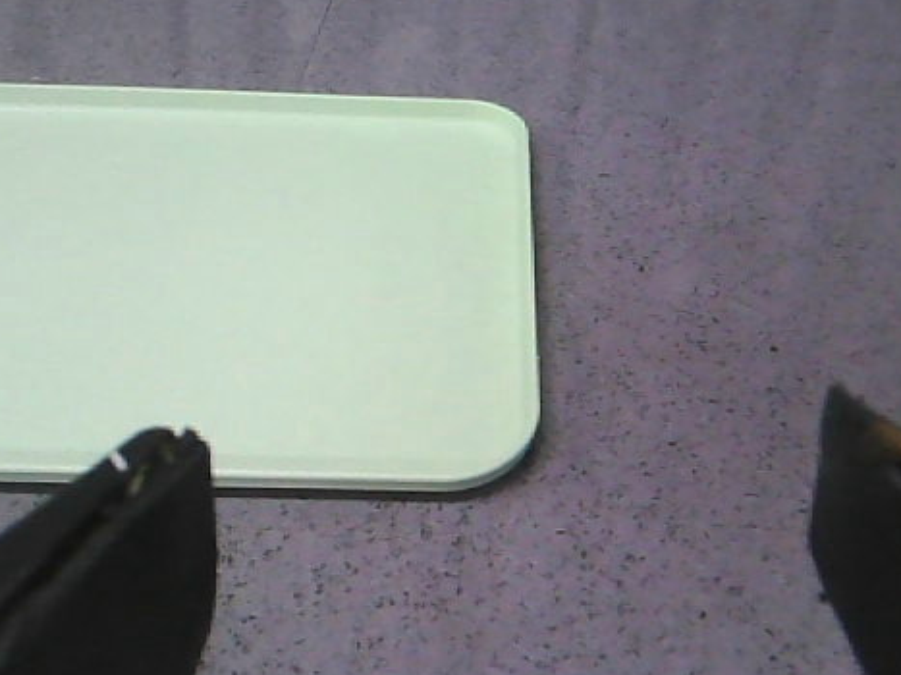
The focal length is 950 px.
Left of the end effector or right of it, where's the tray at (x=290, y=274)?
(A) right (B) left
(B)
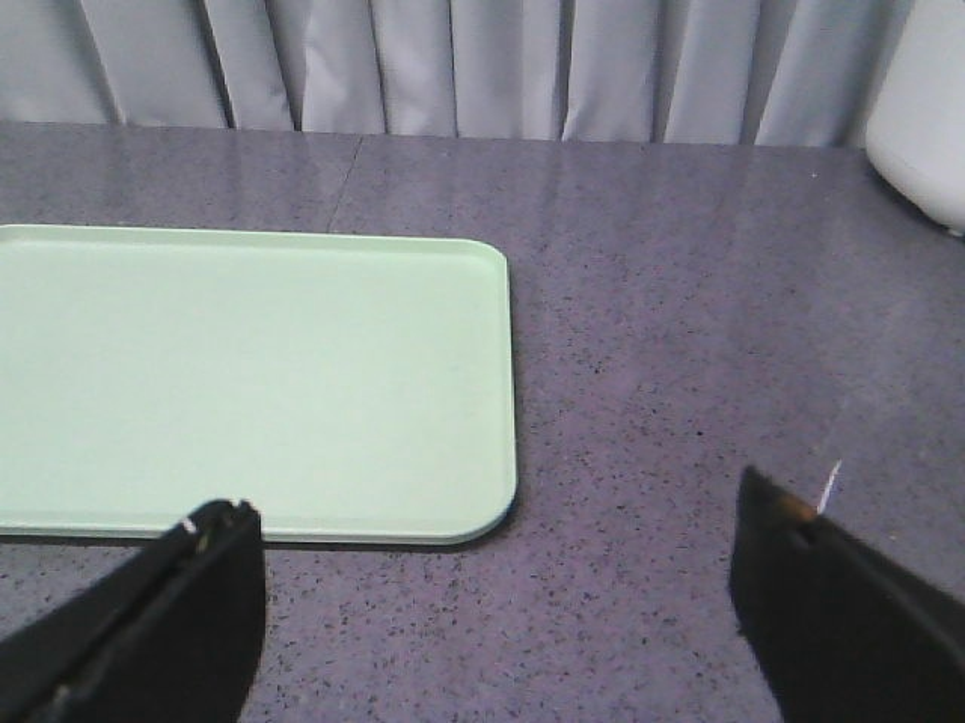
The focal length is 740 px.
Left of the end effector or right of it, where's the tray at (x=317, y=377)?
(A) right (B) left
(B)
